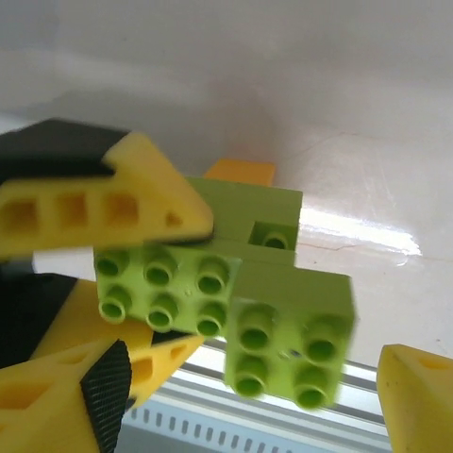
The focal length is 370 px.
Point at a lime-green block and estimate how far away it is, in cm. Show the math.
Location: (290, 313)
Opposite edges: (278, 395), (299, 269)
Apparent size = sqrt((299 - 278)**2 + (395 - 269)**2) = 128 px
Physical size ~ 3.5 cm
Depth = focal length * physical size / apparent size = 370 * 3.5 / 128 = 10.1 cm
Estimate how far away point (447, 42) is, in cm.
16.6
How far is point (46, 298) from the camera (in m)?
0.14
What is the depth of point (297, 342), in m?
0.10
